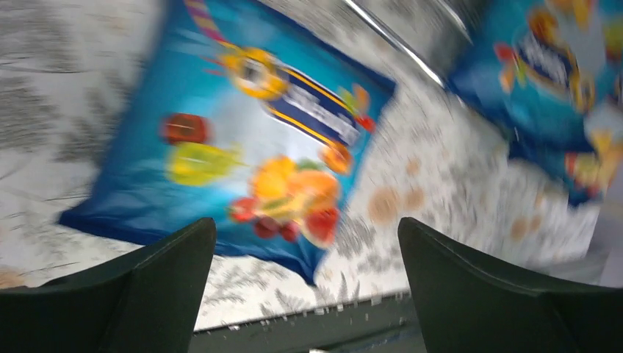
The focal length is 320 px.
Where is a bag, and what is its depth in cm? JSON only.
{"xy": [250, 121], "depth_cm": 20.9}
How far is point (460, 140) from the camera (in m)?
0.367
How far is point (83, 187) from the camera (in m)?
0.216
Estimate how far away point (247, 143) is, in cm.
21.3
